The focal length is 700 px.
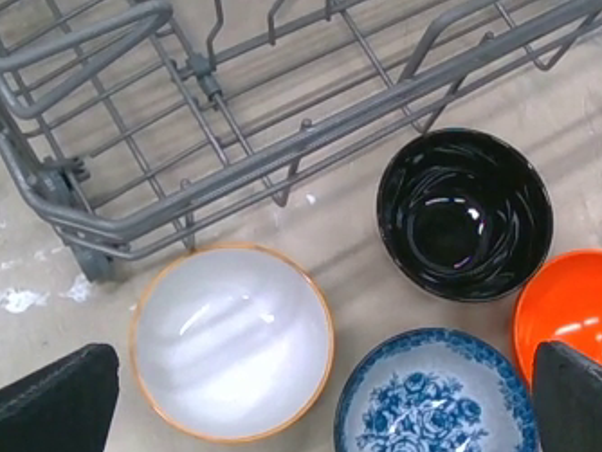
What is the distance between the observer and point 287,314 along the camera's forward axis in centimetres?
43.0

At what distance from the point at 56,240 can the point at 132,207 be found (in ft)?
0.16

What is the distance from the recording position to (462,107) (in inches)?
20.19

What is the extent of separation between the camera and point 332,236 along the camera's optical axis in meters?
0.47

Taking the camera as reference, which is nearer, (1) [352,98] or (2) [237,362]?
(2) [237,362]

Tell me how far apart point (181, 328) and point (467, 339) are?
171 millimetres

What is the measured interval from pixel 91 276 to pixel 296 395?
0.481 feet

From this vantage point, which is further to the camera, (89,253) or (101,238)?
(89,253)

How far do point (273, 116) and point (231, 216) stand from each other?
7.8cm

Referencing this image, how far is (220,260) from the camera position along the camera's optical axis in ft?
1.38

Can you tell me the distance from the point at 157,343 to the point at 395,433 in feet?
0.51

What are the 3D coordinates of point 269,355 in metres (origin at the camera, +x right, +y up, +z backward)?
(-0.019, -0.080, -0.432)

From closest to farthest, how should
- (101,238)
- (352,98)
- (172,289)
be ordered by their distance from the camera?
1. (101,238)
2. (172,289)
3. (352,98)

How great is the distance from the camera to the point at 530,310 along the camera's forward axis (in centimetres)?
43.5

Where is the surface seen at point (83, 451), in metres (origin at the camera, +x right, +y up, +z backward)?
(-0.040, -0.042, -0.132)

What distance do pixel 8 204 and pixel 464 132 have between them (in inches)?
11.49

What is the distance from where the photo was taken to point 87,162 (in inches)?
18.49

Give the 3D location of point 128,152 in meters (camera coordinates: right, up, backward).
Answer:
(-0.113, 0.049, -0.475)

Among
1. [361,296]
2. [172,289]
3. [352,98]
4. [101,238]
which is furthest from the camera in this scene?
[352,98]

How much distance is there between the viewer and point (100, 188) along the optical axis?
46.4 centimetres

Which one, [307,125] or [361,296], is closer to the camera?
[307,125]

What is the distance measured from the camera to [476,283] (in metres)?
0.44

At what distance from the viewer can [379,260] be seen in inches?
18.48
